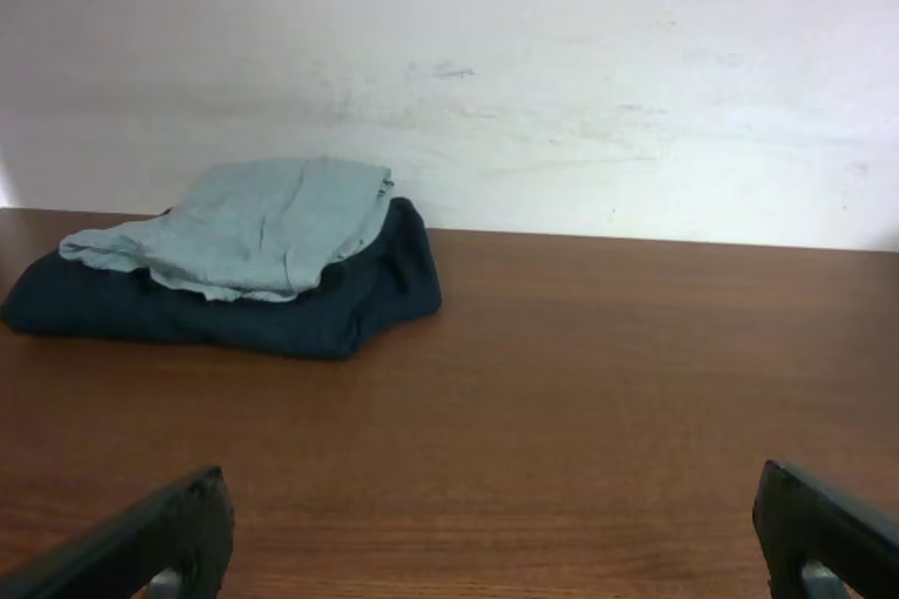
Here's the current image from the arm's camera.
left shift needed to align gripper with the dark blue garment at (72, 300)? -> yes
How much more must the gripper move forward for its fingers to be level with the light blue-grey fabric at (275, 217)? -> 13.7 inches
What distance along the pointing axis separates the jaws from the dark blue garment at (72, 300)? -> 11.1 inches
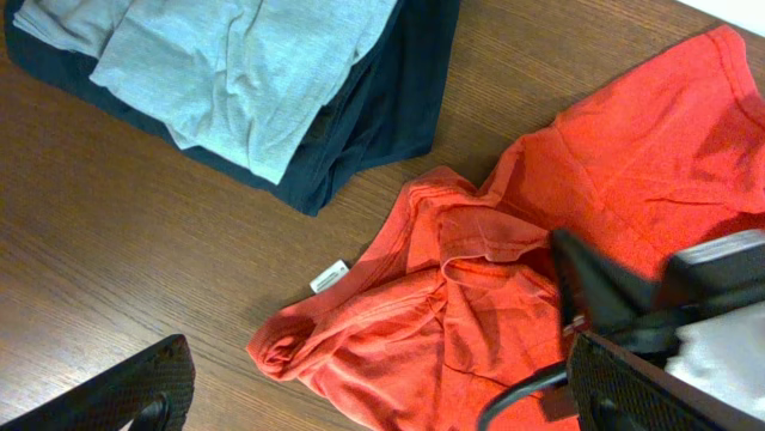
left shift needed to align gripper with the red cloth at (432, 328)? -> no
How much more must the gripper move forward for its fingers to be level with the fabric at (373, 127)? -> 8.4 inches
What distance along the pointing axis separates the jaws from the small white tag at (336, 271)? -> 7.6 inches
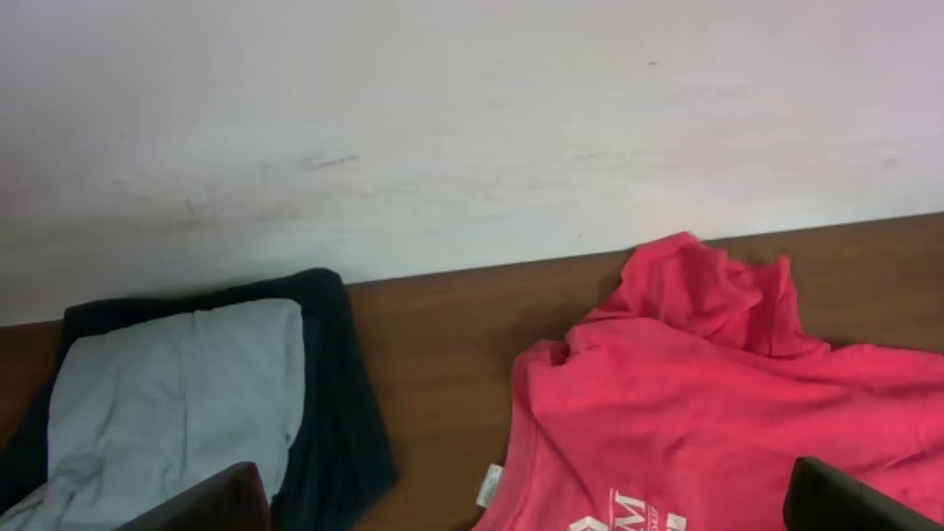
left shift needed to align gripper with the dark blue garment at (339, 477)? -> yes
How much more must the gripper move forward for its fingers to be level with the small white tag at (490, 485)? -> 10.1 inches
What distance along the pointing axis separates the jaws from the dark blue garment at (339, 477)? -> 9.7 inches
